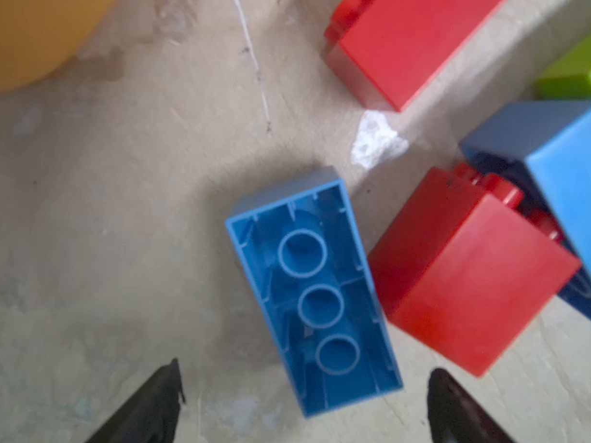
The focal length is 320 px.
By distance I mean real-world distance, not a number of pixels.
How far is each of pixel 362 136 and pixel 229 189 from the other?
0.045 meters

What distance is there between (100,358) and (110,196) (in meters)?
0.059

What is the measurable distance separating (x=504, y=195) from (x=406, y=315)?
0.119 ft

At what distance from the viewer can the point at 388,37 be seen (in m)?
0.064

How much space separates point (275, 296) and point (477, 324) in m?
0.054

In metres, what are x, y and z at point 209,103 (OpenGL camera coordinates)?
(-0.026, 0.033, -0.096)

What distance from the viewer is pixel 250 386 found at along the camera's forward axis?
0.420 ft

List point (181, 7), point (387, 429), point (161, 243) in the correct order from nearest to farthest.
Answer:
point (181, 7) < point (161, 243) < point (387, 429)

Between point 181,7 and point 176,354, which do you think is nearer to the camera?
point 181,7

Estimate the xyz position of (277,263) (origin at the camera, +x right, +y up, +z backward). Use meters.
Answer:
(-0.005, -0.012, -0.099)

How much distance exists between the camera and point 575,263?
0.078 m

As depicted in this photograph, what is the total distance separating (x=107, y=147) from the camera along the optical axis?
101 millimetres

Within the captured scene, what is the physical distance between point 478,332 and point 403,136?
56 mm

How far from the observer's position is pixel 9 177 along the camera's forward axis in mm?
104

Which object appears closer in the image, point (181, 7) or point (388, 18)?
point (388, 18)

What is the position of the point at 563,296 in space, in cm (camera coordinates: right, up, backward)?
(8.5, -2.2, -10.1)

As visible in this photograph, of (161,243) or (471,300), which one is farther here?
(161,243)

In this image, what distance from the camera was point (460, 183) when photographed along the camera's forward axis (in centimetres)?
8.4

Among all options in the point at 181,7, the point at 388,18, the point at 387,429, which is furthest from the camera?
the point at 387,429

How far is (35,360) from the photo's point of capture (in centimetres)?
12.5

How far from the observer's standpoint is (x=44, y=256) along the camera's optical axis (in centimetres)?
11.2

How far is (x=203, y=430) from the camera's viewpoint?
0.441 ft

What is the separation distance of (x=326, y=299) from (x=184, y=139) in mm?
62
